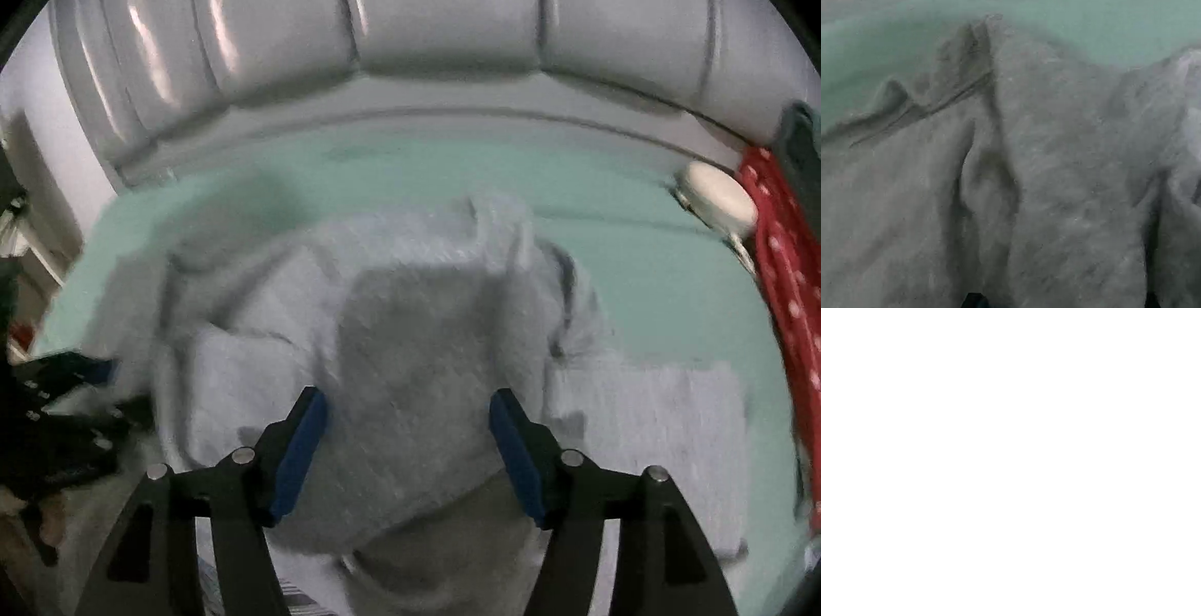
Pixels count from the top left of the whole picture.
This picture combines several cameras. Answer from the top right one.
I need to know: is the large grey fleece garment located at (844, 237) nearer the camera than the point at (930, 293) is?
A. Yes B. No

B

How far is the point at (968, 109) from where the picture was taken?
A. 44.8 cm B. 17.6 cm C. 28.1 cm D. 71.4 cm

B

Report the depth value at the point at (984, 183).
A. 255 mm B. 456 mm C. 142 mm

C

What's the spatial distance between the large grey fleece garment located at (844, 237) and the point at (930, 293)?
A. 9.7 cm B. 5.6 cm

B

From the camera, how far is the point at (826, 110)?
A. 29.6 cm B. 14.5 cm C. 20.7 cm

C

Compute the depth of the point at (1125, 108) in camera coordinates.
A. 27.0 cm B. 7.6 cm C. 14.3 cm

C

